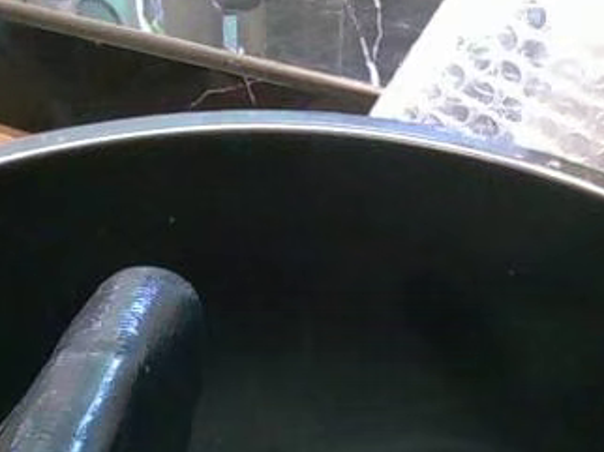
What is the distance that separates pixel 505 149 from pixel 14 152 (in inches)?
4.92

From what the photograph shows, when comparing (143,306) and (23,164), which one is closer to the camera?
(143,306)

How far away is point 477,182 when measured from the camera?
0.189m

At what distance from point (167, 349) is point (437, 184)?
126mm

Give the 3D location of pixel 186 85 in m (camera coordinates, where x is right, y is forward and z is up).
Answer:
(-0.071, 0.480, 0.087)

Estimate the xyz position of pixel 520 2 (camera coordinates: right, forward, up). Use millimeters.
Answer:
(58, 198, 59)

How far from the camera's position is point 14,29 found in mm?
530

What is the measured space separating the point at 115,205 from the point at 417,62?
0.098m

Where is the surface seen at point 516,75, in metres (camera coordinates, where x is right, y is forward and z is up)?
(0.059, 0.207, 0.041)

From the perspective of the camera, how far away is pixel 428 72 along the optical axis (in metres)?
0.227

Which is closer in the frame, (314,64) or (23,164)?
(23,164)

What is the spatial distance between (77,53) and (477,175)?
0.389 m

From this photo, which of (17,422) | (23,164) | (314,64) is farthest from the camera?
(314,64)

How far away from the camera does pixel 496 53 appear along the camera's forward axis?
0.686 ft

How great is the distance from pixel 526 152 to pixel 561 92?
1.10 inches

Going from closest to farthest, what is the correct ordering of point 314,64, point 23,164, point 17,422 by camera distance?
point 17,422 < point 23,164 < point 314,64

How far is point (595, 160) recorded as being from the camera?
203 mm

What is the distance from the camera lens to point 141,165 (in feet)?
0.690

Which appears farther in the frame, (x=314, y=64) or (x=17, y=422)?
(x=314, y=64)

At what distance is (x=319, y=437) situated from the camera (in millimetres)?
284

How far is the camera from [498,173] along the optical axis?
18.4 cm

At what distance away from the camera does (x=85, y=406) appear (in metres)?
0.068

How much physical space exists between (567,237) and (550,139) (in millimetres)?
38
